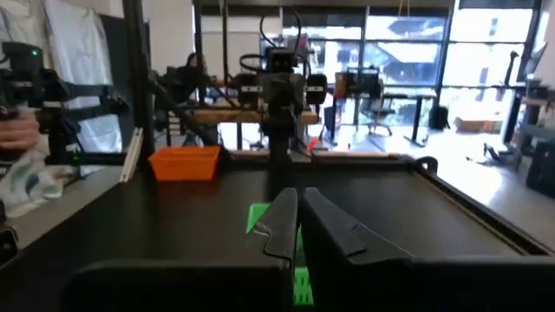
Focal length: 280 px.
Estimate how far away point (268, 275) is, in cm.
3.4
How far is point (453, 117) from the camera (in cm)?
364.6
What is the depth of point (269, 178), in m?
0.673
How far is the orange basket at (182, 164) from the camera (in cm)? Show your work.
Actual span ≈ 14.8 cm
Edge pixels: (150, 163), (215, 163)
Span in pixels = 215 − 150 = 65 px
Depth = focal length × actual span ÷ span in pixels = 280 × 14.8 ÷ 65 = 63.8 cm
